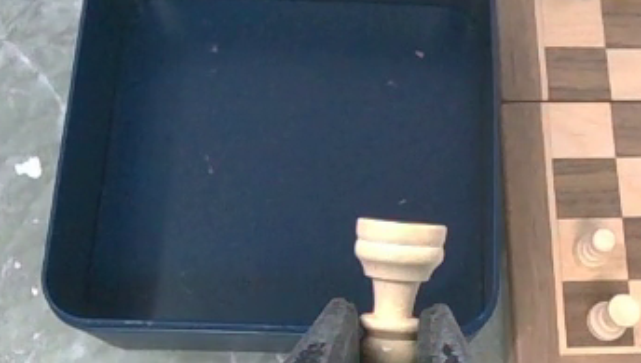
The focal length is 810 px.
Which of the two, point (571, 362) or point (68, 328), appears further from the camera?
point (68, 328)

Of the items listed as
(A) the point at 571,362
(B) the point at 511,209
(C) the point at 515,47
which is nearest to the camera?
(A) the point at 571,362

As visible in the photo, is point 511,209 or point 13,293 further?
point 13,293

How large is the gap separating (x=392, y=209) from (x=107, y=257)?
0.14 meters

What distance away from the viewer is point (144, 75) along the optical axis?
425mm

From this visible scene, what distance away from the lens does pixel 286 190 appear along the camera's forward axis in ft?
1.31

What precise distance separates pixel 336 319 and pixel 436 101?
0.29 m

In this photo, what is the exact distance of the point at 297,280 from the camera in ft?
1.26

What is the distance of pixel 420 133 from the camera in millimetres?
404

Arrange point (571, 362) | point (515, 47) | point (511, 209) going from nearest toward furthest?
point (571, 362)
point (511, 209)
point (515, 47)

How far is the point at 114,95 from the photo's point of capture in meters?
0.42

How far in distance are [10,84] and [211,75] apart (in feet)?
0.33

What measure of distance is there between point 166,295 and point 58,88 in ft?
0.41

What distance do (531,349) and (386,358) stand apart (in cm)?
24.3

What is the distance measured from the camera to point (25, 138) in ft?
1.38

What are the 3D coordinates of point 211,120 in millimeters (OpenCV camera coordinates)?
(-53, -30, 415)

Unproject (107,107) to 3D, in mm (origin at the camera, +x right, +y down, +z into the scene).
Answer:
(-102, -36, 411)

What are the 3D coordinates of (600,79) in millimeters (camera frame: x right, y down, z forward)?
(138, -50, 383)

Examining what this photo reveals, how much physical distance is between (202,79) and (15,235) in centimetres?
11.7

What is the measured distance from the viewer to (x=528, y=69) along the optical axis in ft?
1.27

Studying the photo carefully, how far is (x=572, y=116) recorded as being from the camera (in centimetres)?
37.8

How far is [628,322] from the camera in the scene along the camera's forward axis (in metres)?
0.31
